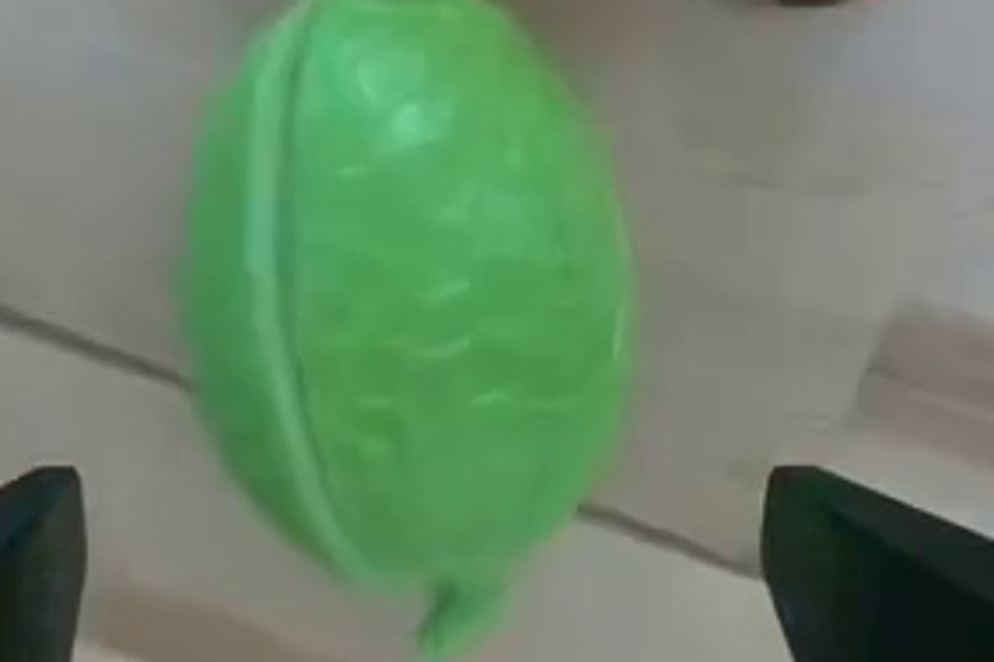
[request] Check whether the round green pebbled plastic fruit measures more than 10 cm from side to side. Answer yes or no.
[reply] no
